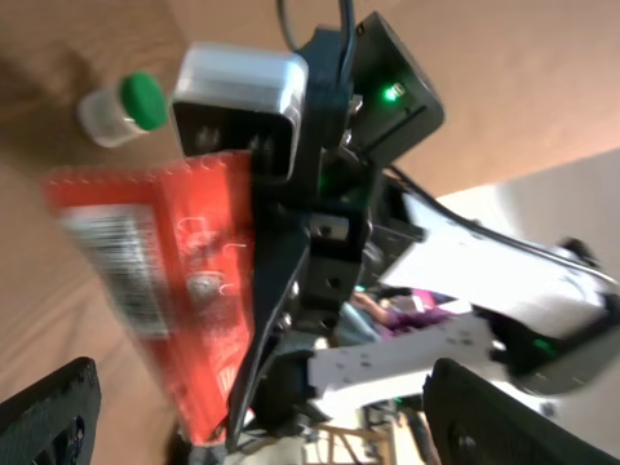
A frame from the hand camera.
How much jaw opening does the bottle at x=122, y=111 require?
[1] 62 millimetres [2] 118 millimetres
[1]

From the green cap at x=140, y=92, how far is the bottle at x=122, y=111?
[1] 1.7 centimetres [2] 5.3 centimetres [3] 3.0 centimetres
[3]

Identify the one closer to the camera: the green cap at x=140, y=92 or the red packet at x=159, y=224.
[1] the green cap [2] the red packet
[2]

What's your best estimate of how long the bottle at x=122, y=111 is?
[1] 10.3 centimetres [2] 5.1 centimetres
[1]

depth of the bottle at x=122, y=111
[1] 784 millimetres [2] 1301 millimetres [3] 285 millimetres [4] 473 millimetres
[4]

